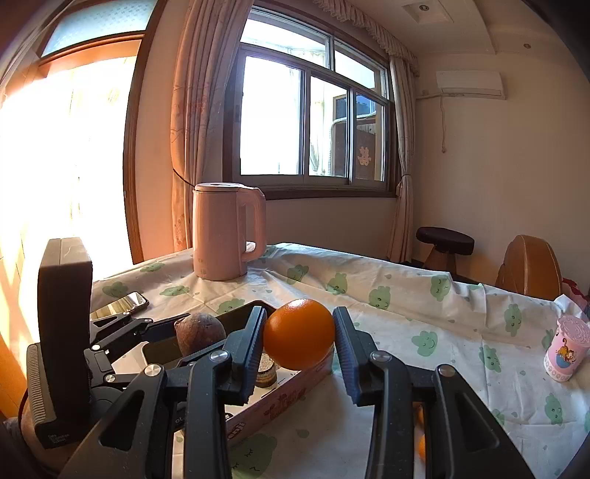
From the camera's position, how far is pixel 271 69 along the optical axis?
117.0 cm

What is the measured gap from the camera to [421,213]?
89.34 inches

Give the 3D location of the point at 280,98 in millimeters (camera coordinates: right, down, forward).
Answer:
(-120, -1069, 1290)

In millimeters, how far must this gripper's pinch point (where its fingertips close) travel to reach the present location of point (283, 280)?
363

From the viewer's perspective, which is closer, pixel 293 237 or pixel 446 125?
pixel 293 237

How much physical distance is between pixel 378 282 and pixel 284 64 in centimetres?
161.3

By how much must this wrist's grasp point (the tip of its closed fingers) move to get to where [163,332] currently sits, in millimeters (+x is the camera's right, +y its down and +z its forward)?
(-120, 34, 37)

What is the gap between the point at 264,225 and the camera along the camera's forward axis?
1.596 feet

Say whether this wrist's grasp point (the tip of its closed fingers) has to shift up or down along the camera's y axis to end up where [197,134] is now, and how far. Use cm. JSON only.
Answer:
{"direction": "up", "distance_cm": 60.0}

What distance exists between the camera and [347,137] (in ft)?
5.712

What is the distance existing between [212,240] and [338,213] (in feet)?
4.604

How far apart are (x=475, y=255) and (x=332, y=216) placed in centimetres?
163.3

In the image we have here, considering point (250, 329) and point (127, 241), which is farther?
point (127, 241)

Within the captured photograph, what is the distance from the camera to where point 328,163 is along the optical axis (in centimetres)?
172.7

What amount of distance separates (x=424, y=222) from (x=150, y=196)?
2.539m

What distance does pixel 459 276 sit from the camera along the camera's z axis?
2012mm

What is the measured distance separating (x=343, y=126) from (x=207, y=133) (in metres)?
1.259

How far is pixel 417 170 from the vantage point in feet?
7.205

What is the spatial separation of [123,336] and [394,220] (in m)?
2.454

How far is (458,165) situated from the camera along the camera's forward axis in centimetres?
180.2

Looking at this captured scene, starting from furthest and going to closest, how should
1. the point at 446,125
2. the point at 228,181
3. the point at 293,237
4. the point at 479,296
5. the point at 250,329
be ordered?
the point at 446,125, the point at 293,237, the point at 228,181, the point at 479,296, the point at 250,329

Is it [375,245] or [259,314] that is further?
[375,245]

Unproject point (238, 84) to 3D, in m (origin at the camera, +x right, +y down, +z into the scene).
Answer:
(-0.343, -0.986, 1.010)

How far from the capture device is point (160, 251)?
1.032 m

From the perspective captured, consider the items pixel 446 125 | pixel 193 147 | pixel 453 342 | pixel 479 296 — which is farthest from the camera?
pixel 446 125

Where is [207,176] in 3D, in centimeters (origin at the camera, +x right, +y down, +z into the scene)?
(-45.7, -39.4, 104.4)

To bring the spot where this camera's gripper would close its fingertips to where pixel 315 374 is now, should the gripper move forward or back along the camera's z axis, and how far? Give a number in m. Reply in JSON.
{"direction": "forward", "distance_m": 0.100}
